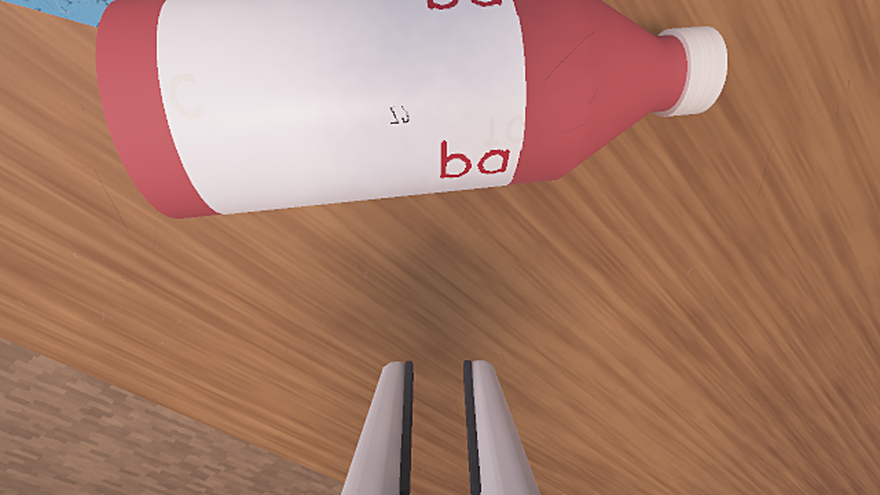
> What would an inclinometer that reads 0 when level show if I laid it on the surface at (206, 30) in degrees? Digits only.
50
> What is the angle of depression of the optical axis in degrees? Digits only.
58
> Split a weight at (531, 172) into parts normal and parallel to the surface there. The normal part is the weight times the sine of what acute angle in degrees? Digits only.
47
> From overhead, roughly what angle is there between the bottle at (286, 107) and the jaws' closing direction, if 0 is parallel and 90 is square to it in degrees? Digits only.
2
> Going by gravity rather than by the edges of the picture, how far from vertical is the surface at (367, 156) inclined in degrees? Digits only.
74
